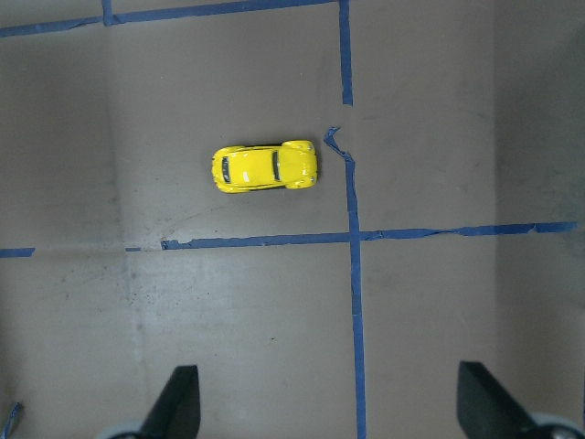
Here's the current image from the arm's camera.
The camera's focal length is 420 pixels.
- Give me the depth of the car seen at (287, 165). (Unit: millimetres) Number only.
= 417
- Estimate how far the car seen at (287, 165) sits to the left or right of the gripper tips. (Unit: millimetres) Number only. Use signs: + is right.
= -20
